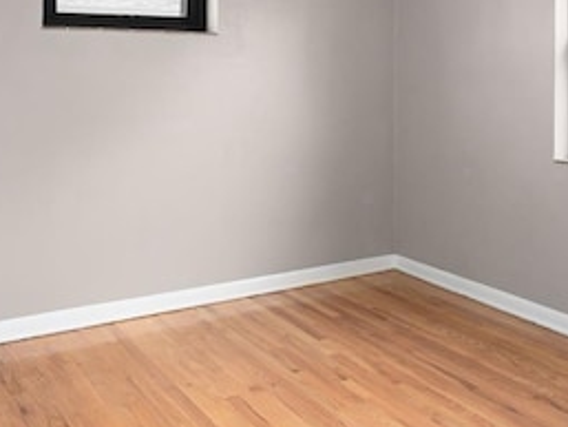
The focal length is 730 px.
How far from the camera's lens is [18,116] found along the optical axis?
11.6 feet

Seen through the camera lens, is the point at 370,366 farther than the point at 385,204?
No

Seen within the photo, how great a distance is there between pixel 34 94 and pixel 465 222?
2.55 metres

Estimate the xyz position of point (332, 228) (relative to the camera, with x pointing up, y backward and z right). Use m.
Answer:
(-0.09, -4.71, 0.31)

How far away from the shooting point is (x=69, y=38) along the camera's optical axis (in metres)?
3.61

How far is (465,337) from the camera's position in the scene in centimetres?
377

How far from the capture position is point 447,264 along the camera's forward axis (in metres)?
4.58

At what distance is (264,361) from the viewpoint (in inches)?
137

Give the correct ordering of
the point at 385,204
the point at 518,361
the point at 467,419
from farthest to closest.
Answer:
the point at 385,204 > the point at 518,361 > the point at 467,419

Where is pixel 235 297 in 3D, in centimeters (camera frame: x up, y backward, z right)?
(-48, -436, -29)

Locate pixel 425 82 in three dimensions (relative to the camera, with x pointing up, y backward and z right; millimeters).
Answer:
(831, -4560, 892)

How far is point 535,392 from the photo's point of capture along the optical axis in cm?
317

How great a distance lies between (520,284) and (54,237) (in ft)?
8.20

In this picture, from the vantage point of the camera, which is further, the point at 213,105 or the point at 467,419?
the point at 213,105

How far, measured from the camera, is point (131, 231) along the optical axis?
3959 mm

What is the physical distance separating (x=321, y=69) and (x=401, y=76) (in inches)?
23.4

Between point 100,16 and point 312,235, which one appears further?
point 312,235

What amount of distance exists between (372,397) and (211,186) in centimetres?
160

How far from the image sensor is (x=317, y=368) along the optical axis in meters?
3.41

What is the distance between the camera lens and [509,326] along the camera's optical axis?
3939 mm

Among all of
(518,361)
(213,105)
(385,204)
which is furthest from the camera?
(385,204)

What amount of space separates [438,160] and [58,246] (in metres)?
2.31

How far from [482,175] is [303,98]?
116cm
